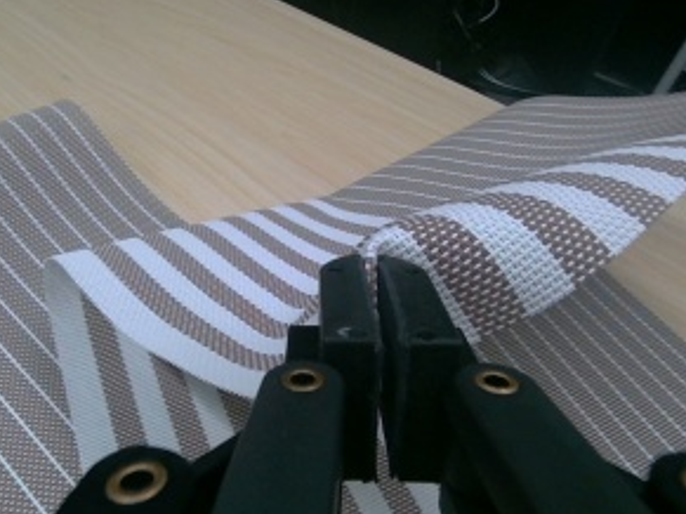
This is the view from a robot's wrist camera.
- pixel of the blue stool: Not in frame
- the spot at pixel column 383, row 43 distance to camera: 1842 millimeters
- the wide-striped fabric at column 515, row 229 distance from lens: 135 millimeters
